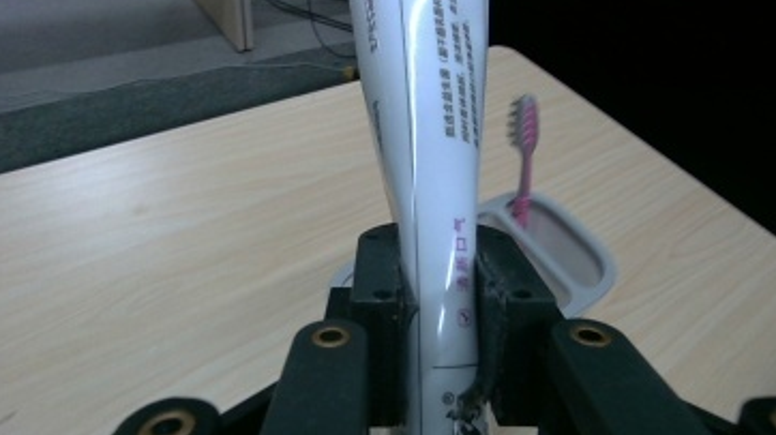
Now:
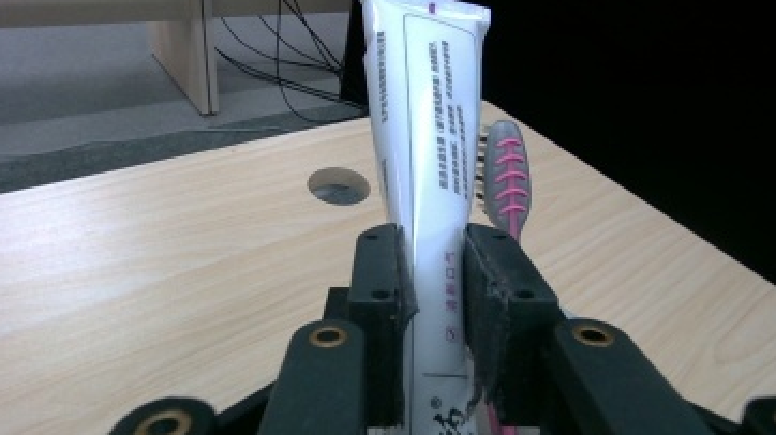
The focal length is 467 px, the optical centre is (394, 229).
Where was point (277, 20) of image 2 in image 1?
out of view
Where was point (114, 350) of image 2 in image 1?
[262, 235]
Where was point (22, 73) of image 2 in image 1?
[67, 11]
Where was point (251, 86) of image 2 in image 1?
[283, 21]
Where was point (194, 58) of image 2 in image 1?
out of view
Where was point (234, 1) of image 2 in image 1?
out of view
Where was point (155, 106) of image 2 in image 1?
[193, 42]
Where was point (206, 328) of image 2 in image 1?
[317, 224]
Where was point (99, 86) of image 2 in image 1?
[139, 23]
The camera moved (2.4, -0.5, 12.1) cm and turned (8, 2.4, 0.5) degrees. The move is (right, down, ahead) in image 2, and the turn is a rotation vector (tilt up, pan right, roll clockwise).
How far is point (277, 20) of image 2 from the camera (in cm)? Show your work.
Same point in image 1: out of view, so can't triangulate
Estimated depth ≈ 189.8 cm
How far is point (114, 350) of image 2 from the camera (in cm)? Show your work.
Same point in image 1: (262, 235)
Lens distortion: small
Without the rotation = (262, 235) rotated by (-8, -2.4, -0.5) degrees = (239, 303)
Disparity in x = 239 - 114 = 125 px
Pixels from centre = 239 - 394 = -155 px
Depth = (focal length · move right - pixels from centre · move ahead) / disparity = (467 · 2.4 - (-155) · 12.1) / 125 = (1120.8 - (-1875.5)) / 125 = 2996.3 / 125 = 24.0 cm
